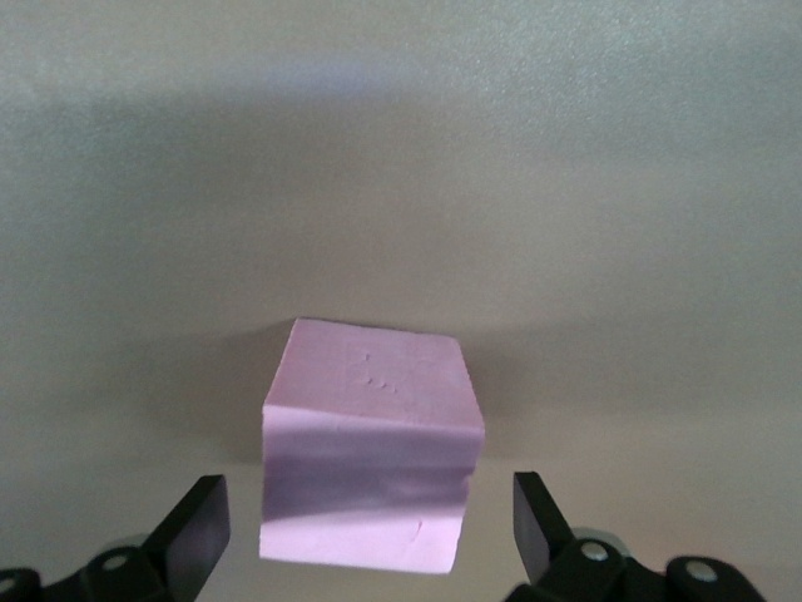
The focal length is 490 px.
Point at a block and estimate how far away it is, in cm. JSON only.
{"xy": [374, 427], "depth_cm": 13.4}
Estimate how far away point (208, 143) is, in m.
0.16
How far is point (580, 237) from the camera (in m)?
0.18
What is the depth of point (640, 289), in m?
0.18
